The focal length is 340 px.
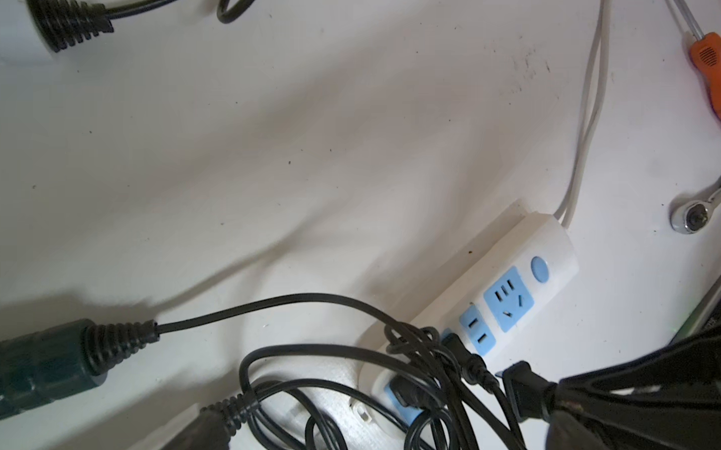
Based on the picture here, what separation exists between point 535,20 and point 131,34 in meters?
0.292

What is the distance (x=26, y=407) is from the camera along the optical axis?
6.45 inches

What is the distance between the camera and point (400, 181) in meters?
0.242

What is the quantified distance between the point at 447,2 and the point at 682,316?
1.221 ft

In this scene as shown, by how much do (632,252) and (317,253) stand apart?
30.2 cm

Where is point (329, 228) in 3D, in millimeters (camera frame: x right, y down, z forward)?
(-20, 2, 227)

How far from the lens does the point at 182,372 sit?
20.2 centimetres

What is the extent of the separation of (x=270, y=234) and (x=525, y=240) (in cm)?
18.1

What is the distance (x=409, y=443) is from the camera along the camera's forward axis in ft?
0.647

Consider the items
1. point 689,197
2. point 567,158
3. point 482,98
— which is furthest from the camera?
point 689,197

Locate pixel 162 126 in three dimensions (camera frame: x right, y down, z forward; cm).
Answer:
(-11.2, -5.2, 20.4)

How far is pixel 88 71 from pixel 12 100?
0.120 feet

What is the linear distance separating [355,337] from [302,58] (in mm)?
177

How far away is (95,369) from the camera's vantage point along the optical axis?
172mm

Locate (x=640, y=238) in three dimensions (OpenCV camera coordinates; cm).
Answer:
(27.3, 1.2, 30.8)

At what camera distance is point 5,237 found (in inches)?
7.25

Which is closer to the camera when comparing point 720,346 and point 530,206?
point 720,346

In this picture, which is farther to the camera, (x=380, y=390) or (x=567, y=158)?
(x=567, y=158)

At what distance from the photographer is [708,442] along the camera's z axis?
0.110 m

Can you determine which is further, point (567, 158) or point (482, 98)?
point (567, 158)

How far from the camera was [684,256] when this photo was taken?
325mm

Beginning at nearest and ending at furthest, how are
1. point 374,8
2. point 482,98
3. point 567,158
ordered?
point 374,8, point 482,98, point 567,158

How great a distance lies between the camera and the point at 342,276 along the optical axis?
0.749ft
